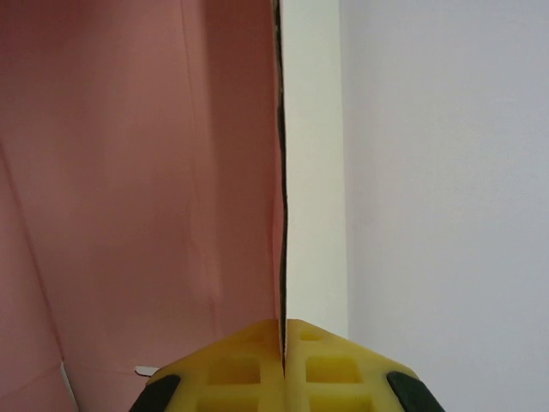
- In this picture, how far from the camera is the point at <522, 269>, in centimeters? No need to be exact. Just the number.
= 40
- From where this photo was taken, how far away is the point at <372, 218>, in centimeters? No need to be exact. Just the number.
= 48
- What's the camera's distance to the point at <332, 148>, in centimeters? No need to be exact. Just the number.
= 41
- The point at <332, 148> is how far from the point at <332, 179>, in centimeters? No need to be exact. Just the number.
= 4
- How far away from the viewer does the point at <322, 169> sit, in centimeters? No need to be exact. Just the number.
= 39
